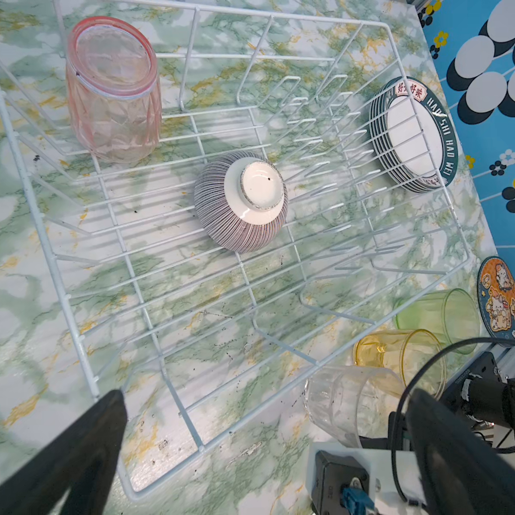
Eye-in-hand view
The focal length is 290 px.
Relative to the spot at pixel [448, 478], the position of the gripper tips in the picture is higher.
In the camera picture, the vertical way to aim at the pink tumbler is up.
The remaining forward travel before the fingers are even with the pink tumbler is 179 millimetres.
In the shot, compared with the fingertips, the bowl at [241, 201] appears higher.
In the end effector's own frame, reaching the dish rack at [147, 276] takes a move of 124 millimetres left, 85 millimetres down and 201 millimetres forward.
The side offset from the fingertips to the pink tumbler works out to 112 millimetres left.
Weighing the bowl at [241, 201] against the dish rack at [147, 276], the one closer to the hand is the bowl.
